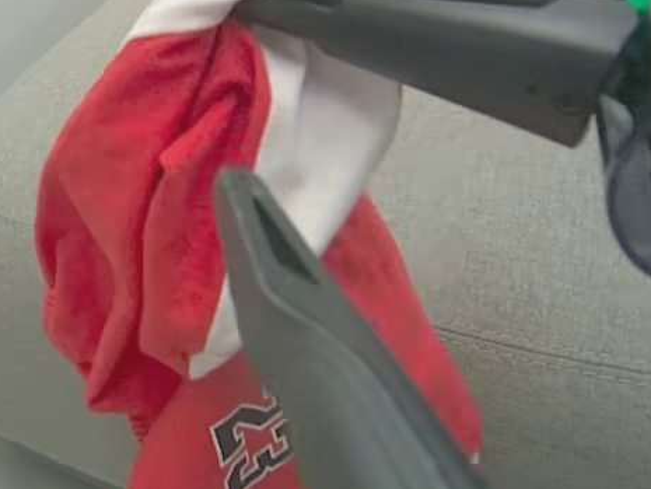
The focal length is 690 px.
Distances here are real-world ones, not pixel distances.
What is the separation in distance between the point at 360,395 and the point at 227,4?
0.338 feet

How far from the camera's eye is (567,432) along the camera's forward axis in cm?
36.0

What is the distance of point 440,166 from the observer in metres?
0.41

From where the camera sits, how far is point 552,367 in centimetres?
35.8

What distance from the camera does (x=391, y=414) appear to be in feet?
0.23

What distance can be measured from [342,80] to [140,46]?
0.05 meters

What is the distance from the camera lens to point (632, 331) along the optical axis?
36.1 centimetres

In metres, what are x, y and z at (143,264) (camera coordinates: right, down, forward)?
(-0.043, 0.006, 0.166)

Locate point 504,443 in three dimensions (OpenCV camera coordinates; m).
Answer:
(0.078, 0.089, 0.368)

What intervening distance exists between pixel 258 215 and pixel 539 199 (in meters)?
0.32

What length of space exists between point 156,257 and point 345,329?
0.09 metres

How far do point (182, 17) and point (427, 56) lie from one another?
0.05 metres

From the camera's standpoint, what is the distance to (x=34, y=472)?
2.125 feet

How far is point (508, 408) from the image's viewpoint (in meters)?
0.36

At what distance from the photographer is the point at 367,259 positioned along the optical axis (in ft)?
0.74

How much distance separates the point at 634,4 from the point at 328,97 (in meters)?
0.06

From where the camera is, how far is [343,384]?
7.5cm

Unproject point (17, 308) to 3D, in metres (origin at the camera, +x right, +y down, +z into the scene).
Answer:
(-0.196, 0.046, 0.426)
